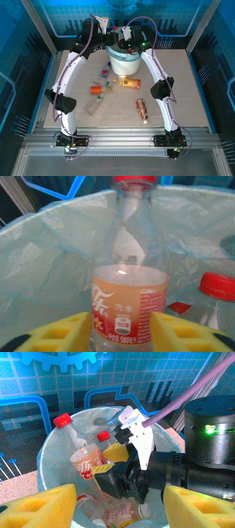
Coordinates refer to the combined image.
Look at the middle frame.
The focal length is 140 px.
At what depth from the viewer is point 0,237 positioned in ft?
0.321

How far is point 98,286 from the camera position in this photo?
98mm

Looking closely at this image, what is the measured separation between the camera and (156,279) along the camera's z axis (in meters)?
0.098

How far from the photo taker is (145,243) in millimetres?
106

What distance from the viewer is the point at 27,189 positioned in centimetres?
50.2

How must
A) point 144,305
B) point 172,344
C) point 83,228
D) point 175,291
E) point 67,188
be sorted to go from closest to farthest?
point 172,344 → point 144,305 → point 83,228 → point 175,291 → point 67,188

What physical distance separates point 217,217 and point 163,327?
10.0 centimetres

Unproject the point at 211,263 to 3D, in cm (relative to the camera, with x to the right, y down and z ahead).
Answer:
(8.7, -0.2, 13.3)

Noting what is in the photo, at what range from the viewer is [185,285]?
0.548 ft

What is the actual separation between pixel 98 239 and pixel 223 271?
0.120 meters

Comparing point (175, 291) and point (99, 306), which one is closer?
point (99, 306)

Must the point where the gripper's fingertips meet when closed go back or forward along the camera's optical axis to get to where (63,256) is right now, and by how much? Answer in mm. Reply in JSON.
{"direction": "forward", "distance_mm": 39}

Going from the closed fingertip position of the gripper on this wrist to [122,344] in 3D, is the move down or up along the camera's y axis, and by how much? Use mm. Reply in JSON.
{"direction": "down", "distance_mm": 19}

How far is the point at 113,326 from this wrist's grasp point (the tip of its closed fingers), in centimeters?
0.8

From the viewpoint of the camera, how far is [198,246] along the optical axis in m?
0.129

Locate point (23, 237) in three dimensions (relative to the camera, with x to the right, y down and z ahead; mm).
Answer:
(-71, -21, 107)

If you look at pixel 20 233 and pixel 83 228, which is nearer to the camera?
pixel 20 233

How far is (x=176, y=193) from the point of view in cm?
11.4

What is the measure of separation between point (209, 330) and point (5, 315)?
5.40 inches

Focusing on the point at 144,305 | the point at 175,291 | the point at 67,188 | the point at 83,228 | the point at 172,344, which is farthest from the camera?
the point at 67,188

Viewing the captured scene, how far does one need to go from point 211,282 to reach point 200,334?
0.298ft

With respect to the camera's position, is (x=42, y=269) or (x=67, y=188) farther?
(x=67, y=188)

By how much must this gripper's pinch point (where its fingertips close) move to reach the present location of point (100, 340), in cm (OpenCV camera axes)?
(-1.4, 2.0, 1.2)

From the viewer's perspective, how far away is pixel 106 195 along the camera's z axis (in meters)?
0.117

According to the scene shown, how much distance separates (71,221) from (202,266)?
127mm

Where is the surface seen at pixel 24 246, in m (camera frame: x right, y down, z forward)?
(-0.071, -0.014, 0.109)

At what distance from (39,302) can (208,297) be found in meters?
0.169
